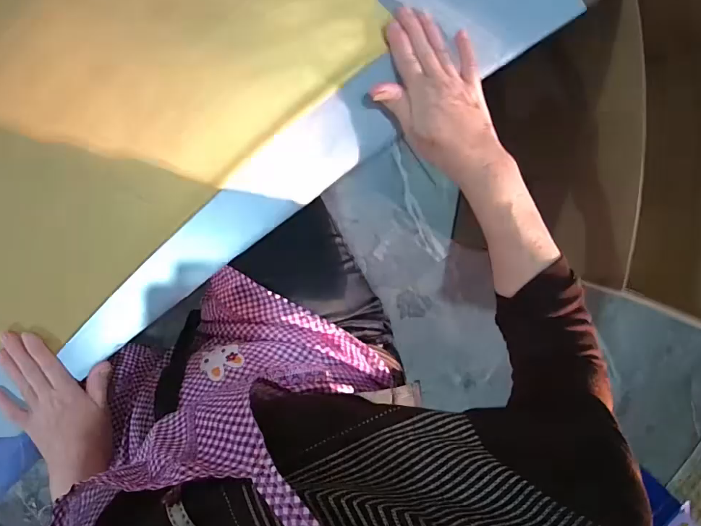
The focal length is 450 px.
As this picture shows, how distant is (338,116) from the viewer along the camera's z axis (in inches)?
14.81

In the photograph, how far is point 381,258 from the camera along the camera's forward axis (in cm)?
92.5

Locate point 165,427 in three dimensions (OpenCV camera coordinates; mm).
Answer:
(-134, 122, 292)

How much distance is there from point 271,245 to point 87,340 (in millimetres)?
210

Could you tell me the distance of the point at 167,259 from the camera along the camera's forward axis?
1.180ft

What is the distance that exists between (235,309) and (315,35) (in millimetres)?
286

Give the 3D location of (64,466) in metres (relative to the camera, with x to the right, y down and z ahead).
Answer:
(-0.242, 0.177, 0.297)

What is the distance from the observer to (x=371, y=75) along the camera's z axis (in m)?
0.379

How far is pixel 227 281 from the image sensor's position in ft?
1.534

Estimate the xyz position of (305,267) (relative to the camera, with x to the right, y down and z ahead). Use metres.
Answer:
(-0.046, 0.005, 0.456)

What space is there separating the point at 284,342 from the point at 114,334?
0.163 meters

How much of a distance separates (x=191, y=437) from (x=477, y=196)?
29.0cm

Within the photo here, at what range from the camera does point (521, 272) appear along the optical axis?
360mm

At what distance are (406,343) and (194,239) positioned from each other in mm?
667

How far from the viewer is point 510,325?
38.0 centimetres

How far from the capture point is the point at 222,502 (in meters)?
0.205

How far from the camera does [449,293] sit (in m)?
0.976

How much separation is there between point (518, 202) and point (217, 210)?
25.5 centimetres
